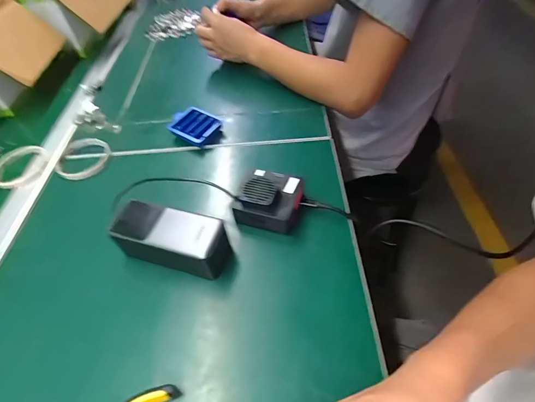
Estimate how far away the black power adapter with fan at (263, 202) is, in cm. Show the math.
Edge pixels: (232, 201), (298, 216)
True size: about 8.5 cm
Size in pixels = sqrt((298 - 232)^2 + (216 - 201)^2) = 68 px
Focal length: about 310 px
Distance = focal length * true size / size in pixels = 310 * 8.5 / 68 = 38.8 cm
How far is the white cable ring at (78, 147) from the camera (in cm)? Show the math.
Edge pixels: (59, 159), (108, 159)
True size: about 7.9 cm
Size in pixels = 108 - 59 = 49 px
Distance = focal length * true size / size in pixels = 310 * 7.9 / 49 = 50.0 cm
